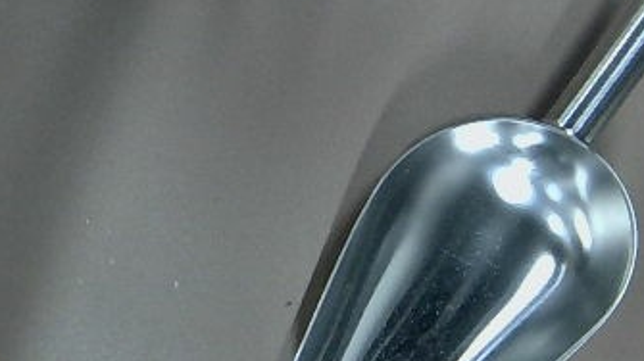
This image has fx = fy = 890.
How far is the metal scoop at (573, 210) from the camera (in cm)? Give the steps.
Actual span: about 7.6 cm
Opposite edges: (482, 120), (632, 269)
Apparent span = sqrt((632 - 482)^2 + (269 - 120)^2) = 211 px
Distance = focal length * actual span / apparent span = 890 * 7.6 / 211 = 32.1 cm
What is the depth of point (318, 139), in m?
0.35
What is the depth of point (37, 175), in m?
0.35
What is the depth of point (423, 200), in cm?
32.9
